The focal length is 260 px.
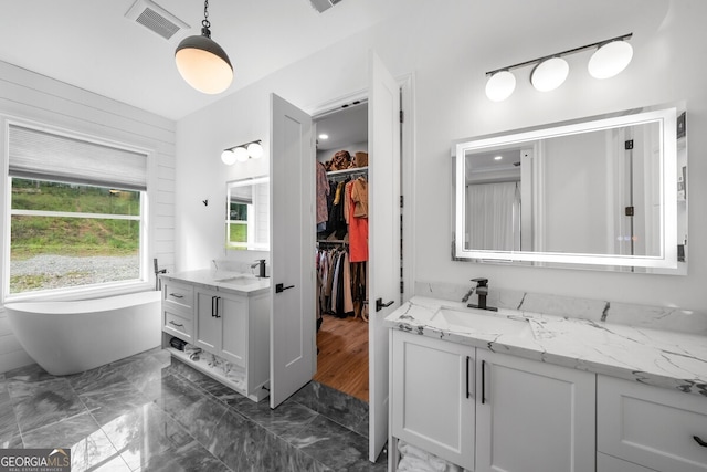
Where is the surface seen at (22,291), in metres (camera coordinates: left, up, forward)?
(3.33, -0.56, 2.59)

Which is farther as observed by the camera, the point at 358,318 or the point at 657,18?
the point at 358,318

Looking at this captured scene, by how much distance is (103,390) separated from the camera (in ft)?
6.95

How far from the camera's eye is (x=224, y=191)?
9.62 ft

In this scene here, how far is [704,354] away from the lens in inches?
36.6

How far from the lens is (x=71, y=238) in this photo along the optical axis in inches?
113

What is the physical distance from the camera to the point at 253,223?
8.84ft

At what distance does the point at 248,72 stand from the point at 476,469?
332 cm

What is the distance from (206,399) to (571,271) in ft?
8.61

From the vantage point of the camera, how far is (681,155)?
1118 millimetres

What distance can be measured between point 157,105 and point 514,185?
13.1ft

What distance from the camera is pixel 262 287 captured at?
80.5 inches

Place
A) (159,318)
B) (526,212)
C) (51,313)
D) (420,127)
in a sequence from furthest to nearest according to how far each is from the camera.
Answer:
(159,318) → (51,313) → (420,127) → (526,212)

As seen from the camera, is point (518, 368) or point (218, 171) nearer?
point (518, 368)

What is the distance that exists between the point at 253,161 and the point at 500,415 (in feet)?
9.12

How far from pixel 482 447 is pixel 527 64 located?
1893 millimetres

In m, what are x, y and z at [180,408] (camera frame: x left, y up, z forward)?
(1.29, -1.28, 1.92)

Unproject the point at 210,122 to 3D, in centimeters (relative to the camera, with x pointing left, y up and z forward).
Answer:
(173, 138, 312)

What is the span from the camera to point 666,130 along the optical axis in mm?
1146

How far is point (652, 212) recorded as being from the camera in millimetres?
1175

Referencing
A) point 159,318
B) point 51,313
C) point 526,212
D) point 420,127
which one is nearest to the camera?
point 526,212

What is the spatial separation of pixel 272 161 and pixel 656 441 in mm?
2211

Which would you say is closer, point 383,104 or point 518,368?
point 518,368
